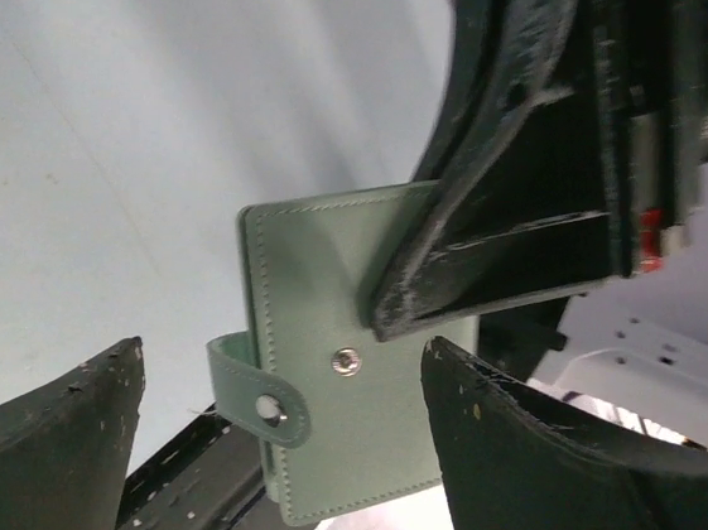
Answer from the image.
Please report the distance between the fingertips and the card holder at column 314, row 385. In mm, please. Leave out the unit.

24

